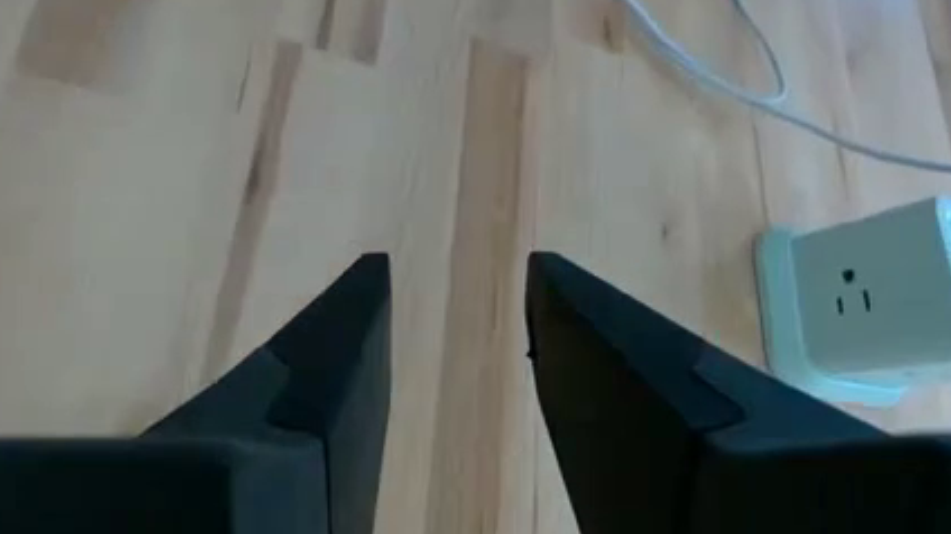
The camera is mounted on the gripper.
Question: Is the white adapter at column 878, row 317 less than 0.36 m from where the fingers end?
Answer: yes

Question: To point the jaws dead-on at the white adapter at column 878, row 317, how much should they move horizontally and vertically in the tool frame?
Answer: right: 0.189 m / down: 0.111 m

